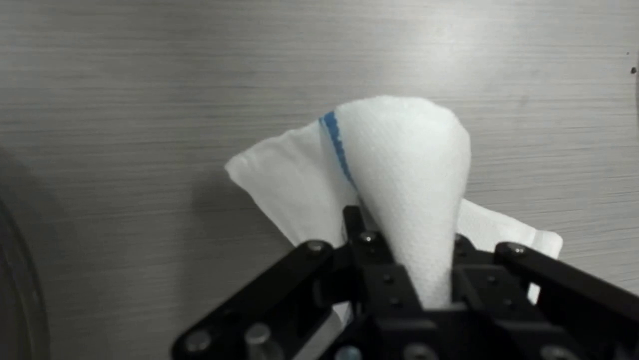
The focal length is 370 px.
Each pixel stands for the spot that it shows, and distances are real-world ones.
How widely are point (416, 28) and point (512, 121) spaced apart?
0.314 feet

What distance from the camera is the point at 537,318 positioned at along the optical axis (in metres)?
0.09

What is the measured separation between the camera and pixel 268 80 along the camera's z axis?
0.745 feet

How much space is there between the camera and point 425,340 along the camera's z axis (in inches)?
2.94

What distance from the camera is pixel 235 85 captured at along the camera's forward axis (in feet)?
0.73

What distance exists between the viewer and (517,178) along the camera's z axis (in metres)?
0.27

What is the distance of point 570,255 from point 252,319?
0.28 metres

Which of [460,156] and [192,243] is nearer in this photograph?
[460,156]

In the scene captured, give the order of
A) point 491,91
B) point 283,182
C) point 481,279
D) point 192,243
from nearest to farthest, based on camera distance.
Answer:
point 481,279
point 283,182
point 192,243
point 491,91

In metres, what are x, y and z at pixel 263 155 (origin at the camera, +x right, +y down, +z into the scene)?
(-0.030, -0.014, 0.197)

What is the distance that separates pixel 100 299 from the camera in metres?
0.21

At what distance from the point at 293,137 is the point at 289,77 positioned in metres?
0.06

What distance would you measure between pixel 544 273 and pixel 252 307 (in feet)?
0.28

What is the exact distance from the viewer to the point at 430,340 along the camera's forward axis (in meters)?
0.07

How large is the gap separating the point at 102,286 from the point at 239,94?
13.8 cm

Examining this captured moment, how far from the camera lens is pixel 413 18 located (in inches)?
9.59

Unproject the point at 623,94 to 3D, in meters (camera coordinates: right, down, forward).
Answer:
(0.230, -0.066, 0.278)

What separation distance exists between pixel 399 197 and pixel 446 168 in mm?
22

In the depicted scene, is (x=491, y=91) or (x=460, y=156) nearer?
(x=460, y=156)

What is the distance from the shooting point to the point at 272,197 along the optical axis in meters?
0.20

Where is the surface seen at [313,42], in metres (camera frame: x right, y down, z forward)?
(-0.004, -0.088, 0.232)

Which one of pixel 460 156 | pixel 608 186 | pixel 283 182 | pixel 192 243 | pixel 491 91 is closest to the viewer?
pixel 460 156
